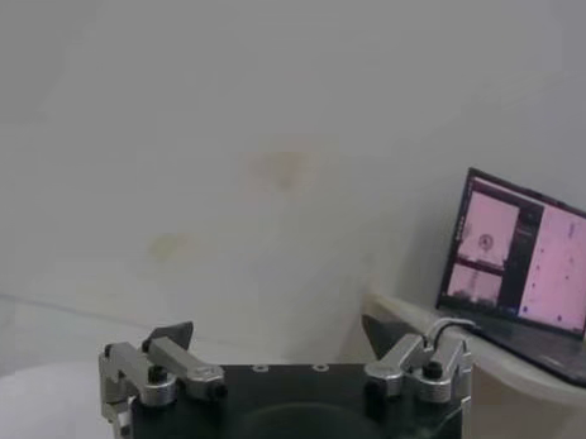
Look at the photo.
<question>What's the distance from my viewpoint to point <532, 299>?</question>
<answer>Around 77.9 cm</answer>
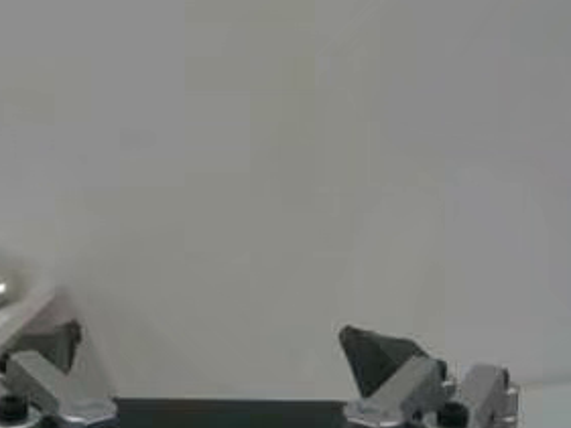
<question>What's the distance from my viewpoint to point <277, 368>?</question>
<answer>Around 71.5 cm</answer>
